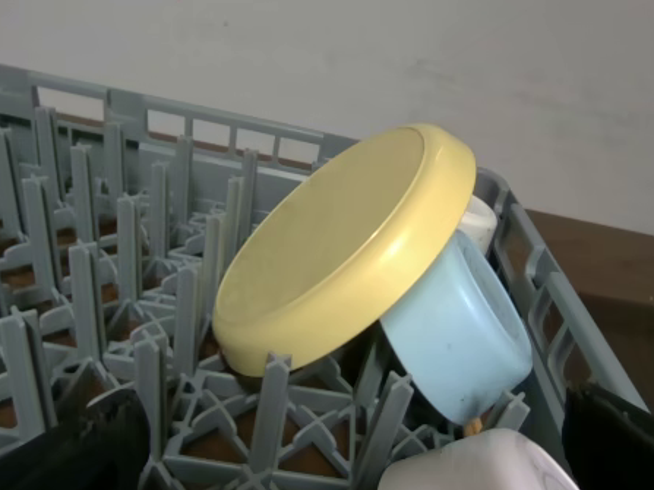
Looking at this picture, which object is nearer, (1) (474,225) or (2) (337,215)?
(2) (337,215)

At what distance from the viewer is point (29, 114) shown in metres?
0.422

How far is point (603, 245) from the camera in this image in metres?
0.580

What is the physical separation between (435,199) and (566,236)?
17.70 inches

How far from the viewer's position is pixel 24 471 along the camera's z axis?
65 millimetres

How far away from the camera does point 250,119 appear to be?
1.362ft

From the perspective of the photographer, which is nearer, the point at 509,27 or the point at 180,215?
the point at 180,215

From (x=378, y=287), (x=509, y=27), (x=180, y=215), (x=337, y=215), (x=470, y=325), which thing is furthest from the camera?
(x=509, y=27)

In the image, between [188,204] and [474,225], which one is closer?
[474,225]

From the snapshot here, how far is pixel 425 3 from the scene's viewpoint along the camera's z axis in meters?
0.508

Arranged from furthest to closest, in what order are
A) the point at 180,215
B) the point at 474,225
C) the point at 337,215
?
the point at 180,215
the point at 474,225
the point at 337,215

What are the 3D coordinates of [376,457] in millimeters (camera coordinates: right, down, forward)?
(24, 100, 223)

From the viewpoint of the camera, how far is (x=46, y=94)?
0.487 m

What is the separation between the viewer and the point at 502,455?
0.505 ft

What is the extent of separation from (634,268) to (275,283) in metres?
0.489

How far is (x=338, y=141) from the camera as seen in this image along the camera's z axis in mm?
422

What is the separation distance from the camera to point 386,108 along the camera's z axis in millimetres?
566

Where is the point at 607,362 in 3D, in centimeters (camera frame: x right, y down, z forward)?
(13.9, 5.8, 22.8)

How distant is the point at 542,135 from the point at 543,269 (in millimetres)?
326

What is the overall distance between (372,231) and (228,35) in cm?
42.1

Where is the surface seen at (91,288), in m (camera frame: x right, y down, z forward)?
(-0.121, 0.022, 0.249)

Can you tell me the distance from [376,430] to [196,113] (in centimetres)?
31.1

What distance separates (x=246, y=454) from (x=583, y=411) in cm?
20.0
